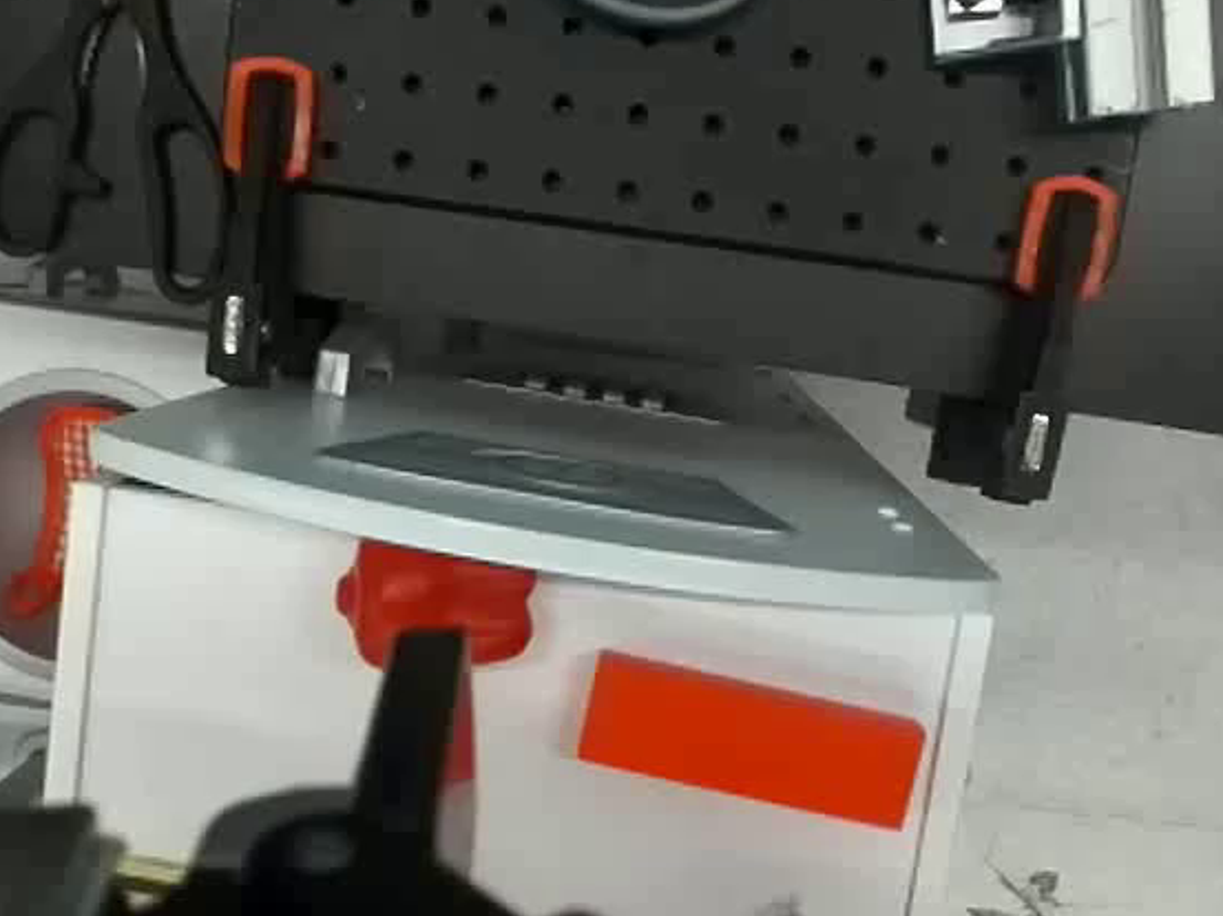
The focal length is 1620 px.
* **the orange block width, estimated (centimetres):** 3.1
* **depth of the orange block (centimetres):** 43.8
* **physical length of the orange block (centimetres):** 9.2
